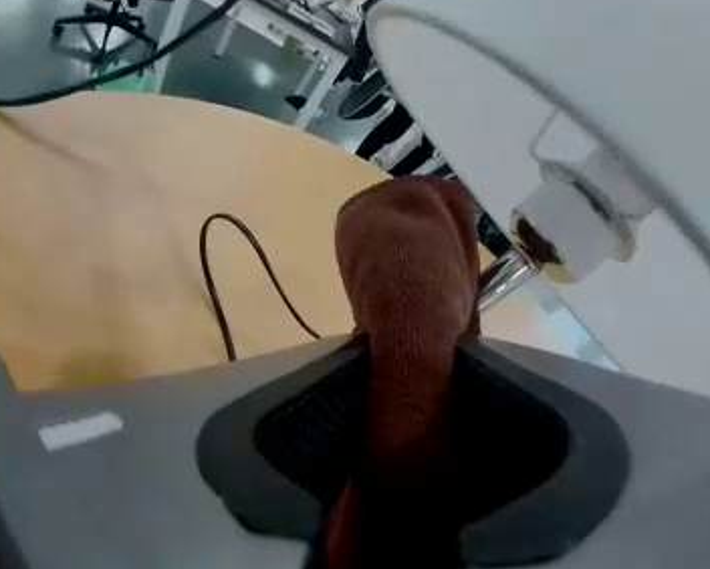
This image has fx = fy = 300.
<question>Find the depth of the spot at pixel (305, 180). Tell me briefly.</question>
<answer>Depth: 39.5 centimeters.</answer>
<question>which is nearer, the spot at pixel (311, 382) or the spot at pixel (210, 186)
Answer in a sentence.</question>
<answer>The spot at pixel (311, 382) is closest.</answer>
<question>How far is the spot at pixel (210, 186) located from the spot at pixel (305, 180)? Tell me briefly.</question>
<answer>Somewhere around 13.3 centimeters.</answer>
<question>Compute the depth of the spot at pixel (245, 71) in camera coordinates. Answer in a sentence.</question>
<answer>The spot at pixel (245, 71) sits about 188.5 centimeters away.</answer>
